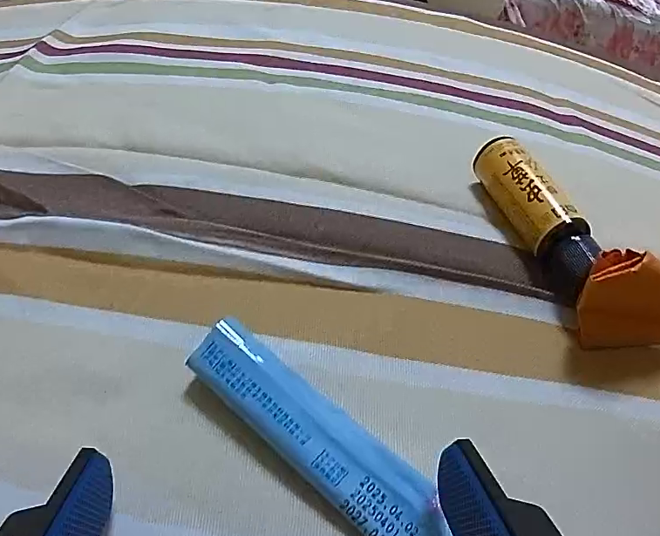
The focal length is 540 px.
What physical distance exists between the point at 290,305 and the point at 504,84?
215 mm

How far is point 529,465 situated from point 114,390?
0.115m

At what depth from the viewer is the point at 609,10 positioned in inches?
26.67

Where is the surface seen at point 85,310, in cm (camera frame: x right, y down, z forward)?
(-7.2, 1.2, 14.7)

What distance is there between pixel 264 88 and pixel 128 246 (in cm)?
11.9

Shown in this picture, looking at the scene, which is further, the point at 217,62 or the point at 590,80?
the point at 590,80

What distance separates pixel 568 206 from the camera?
183 millimetres

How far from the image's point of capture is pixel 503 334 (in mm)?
164

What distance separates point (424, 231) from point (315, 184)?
0.145 feet

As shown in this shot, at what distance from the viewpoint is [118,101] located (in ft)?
0.747

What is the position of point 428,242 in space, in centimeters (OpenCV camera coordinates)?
(3.5, -0.9, 18.7)

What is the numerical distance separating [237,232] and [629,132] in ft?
0.824

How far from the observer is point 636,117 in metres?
0.304

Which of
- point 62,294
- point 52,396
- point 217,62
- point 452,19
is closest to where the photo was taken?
point 52,396

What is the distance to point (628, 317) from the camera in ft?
0.516

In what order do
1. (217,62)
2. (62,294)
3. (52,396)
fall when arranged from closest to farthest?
(52,396) → (62,294) → (217,62)

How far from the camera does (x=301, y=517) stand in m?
0.117

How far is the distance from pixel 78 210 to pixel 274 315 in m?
0.082

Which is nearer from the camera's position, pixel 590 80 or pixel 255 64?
pixel 255 64

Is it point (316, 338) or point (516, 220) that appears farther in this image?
point (516, 220)

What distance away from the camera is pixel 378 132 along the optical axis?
0.232 m

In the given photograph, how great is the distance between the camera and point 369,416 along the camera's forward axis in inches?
5.43

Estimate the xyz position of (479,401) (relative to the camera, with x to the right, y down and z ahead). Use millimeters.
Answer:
(43, 37, 146)
